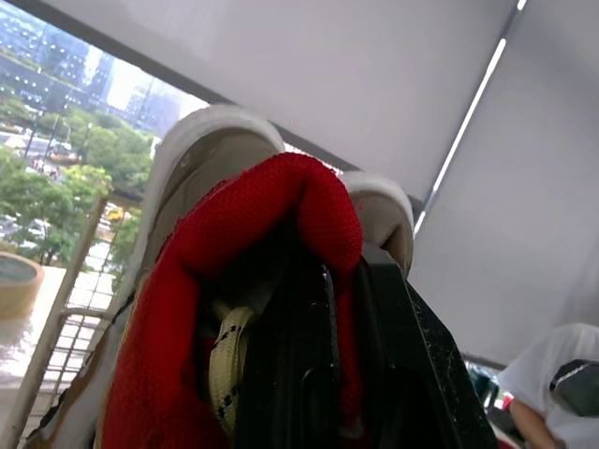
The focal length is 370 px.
**Question:** What's the straight distance from pixel (189, 243) over to pixel (307, 346) (centimetres)? A rough figure will do. Tell me briefly.
**Answer:** Just about 3 centimetres.

**Question:** What's the straight distance from pixel (196, 378) over to pixel (356, 298) (centimetres)? A rough figure will do. Tell me briefly.
**Answer:** roughly 3 centimetres

**Question:** Let me know the depth of pixel (343, 308). Give it in centimetres. A rough figure will do. Tell me briefly.
**Answer:** 8 centimetres from the camera.

